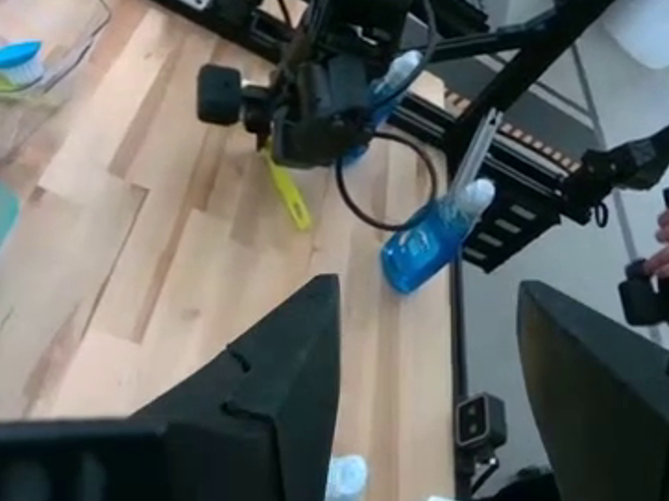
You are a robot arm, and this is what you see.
**Calculate the distance from the small blue bottle at (424,248) to the blue brush at (13,61). Roughly is fine. Reply in plain English.**
Around 0.44 meters.

**Verify: width of the small blue bottle at (424,248) > 0.03 meters?**
Yes

**camera to the blue brush at (13,61) distance pls
Roughly is fine. Reply in plain English.**
0.56 meters, roughly.

